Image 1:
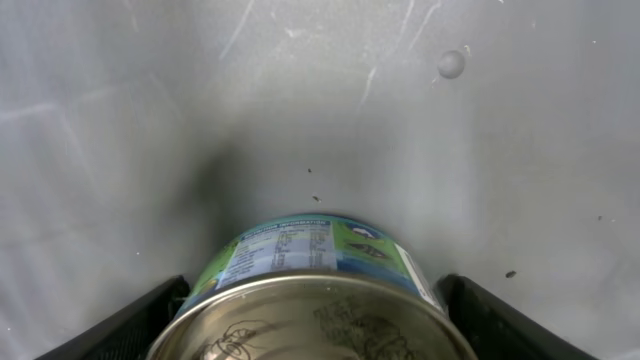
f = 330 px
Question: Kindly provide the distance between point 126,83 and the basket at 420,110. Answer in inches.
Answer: 3

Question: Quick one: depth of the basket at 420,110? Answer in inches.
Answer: 3

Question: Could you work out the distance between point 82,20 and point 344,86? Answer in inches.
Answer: 3

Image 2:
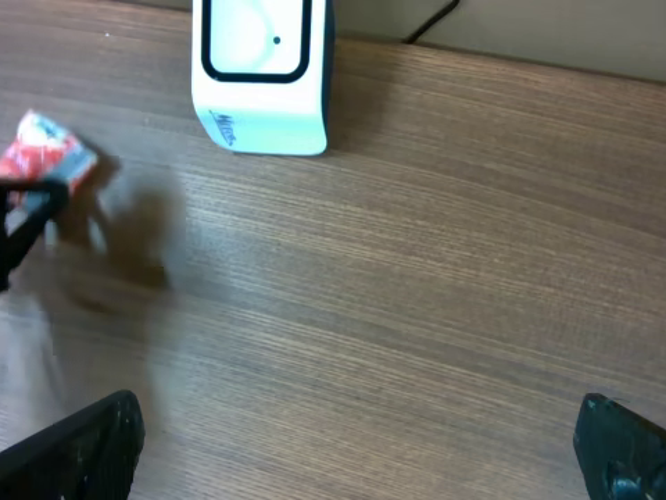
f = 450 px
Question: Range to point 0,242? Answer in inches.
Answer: 11

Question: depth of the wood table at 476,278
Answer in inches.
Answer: 12

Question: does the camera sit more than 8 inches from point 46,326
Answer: yes

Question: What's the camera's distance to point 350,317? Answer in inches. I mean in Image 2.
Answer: 13

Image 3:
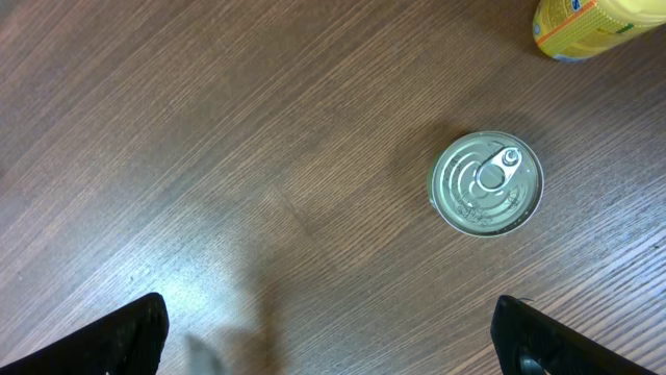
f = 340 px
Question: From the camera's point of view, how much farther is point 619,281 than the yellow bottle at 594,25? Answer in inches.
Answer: 3

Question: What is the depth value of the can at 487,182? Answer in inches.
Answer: 9

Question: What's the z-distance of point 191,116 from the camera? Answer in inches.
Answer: 12

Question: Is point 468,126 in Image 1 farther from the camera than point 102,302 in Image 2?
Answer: no

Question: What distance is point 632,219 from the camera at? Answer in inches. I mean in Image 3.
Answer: 10

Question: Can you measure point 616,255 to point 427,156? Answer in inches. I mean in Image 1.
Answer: 3

